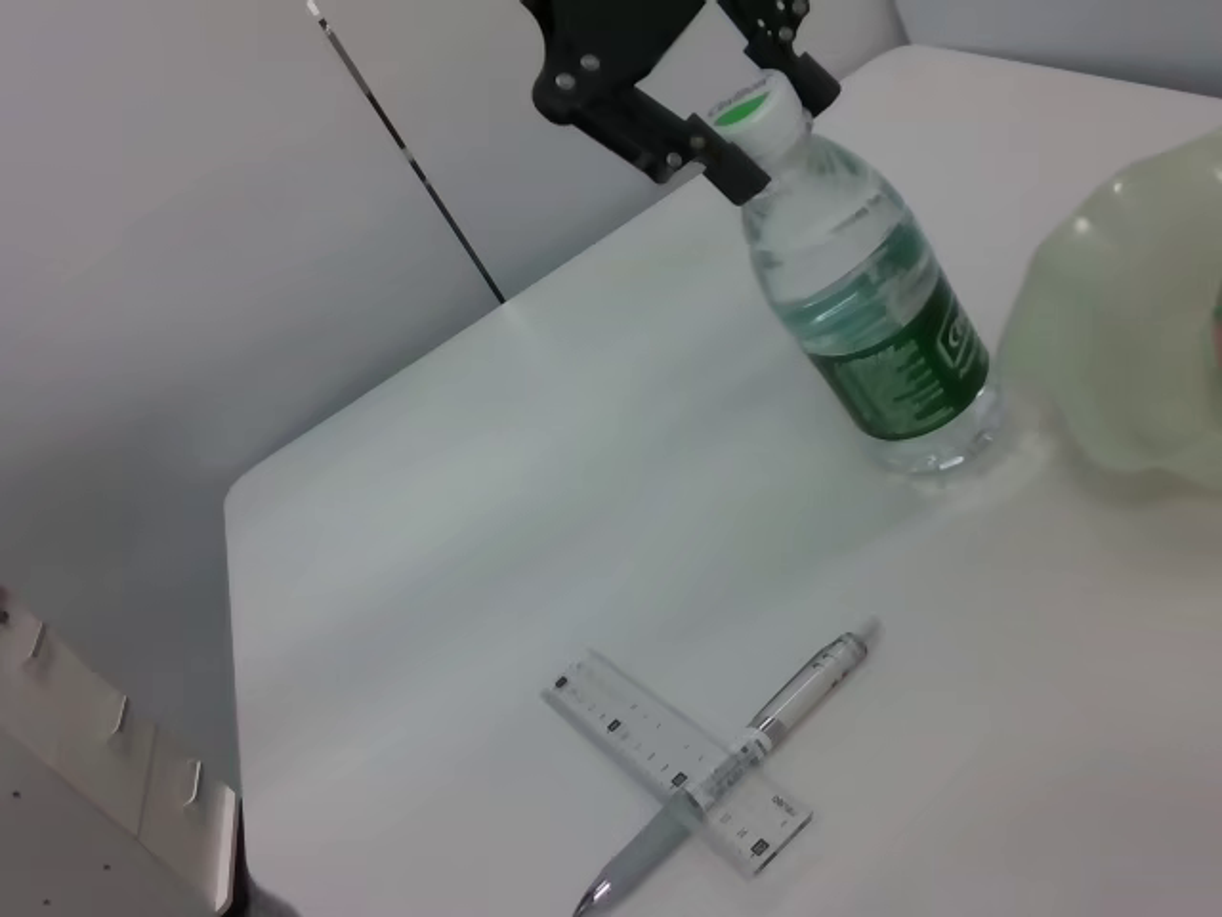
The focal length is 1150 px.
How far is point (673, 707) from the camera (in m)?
0.444
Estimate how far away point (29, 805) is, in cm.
144.4
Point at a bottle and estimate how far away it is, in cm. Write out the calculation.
Pixel: (850, 276)
Edge pixels: (783, 322), (920, 231)
Size in pixels = √((920 - 783)² + (322 - 231)²) = 164 px
Physical size ≈ 5.6 cm
Distance = focal length · physical size / size in pixels = 1150 · 5.6 / 164 = 39.3 cm
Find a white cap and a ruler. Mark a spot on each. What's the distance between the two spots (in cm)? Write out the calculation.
White cap: pixel (760, 119), depth ≈ 37.7 cm
Ruler: pixel (753, 816), depth ≈ 38.1 cm
Gap across the image ≈ 22.8 cm
Depth gap = 38.1 - 37.7 = 0.4 cm
Straight-line distance = √(gap across the image² + depth gap²) = √(22.8² + 0.4²) = 22.8 cm
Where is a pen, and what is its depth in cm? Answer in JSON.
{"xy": [669, 830], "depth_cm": 39.5}
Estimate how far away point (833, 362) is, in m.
0.421
